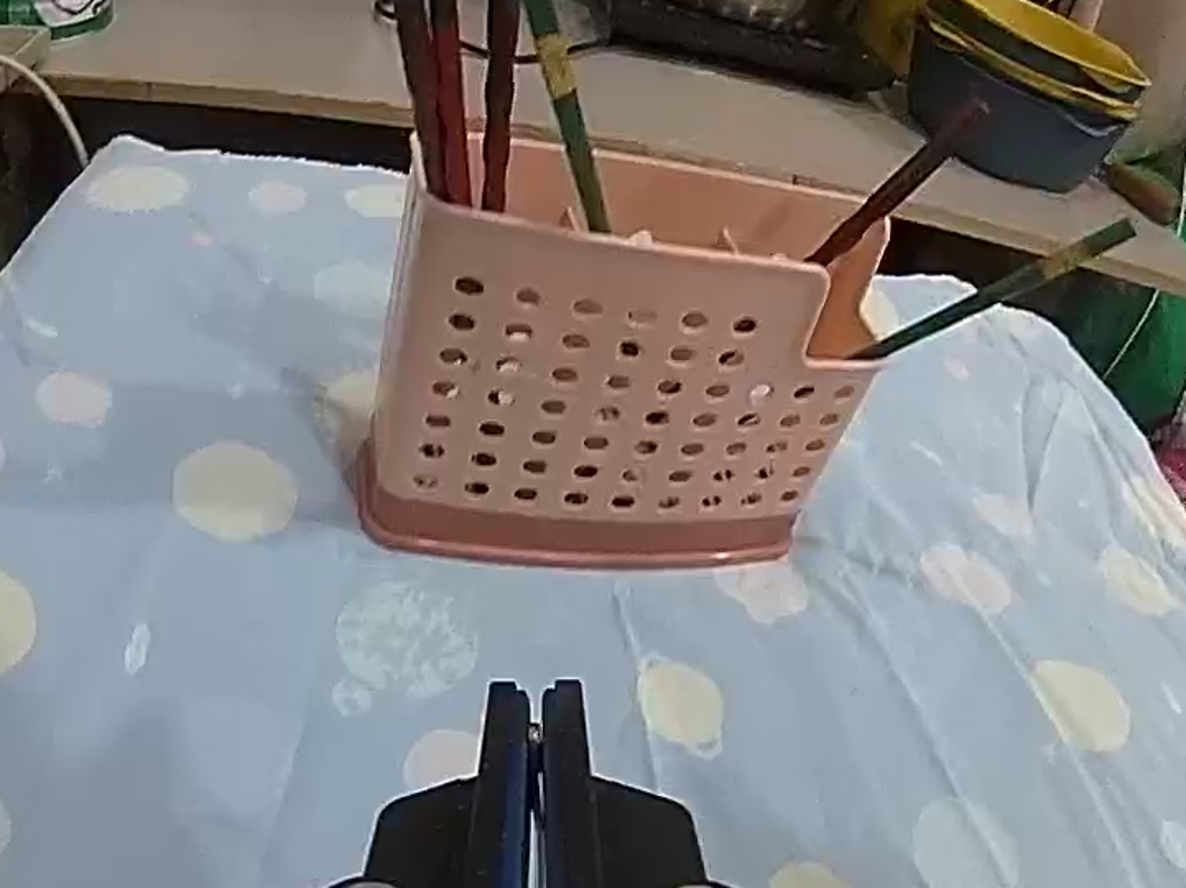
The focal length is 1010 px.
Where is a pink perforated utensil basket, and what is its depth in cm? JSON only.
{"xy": [583, 398], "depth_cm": 34.7}
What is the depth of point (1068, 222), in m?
0.810
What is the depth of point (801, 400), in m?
0.370
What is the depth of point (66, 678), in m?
0.303
